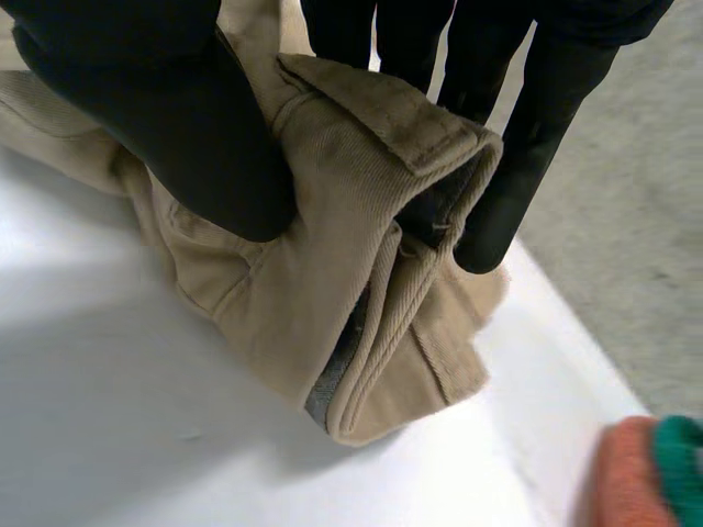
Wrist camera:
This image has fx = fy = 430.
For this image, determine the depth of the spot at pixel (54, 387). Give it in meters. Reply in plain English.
The distance from the camera to the spot at pixel (54, 387) is 0.113 meters.
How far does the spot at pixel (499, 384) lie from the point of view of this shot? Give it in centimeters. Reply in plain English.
Looking through the camera, the spot at pixel (499, 384) is about 28.7 centimeters away.
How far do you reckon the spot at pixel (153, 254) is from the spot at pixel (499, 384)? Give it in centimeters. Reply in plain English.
distance from the spot at pixel (153, 254) to the spot at pixel (499, 384) is roughly 23.1 centimeters
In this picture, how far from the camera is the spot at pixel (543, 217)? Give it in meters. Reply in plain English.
Relative to the camera, the spot at pixel (543, 217) sits at a depth of 0.581 meters.
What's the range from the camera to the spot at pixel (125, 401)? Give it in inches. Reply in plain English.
The spot at pixel (125, 401) has a depth from the camera of 4.9 inches.
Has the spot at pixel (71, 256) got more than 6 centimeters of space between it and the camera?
yes
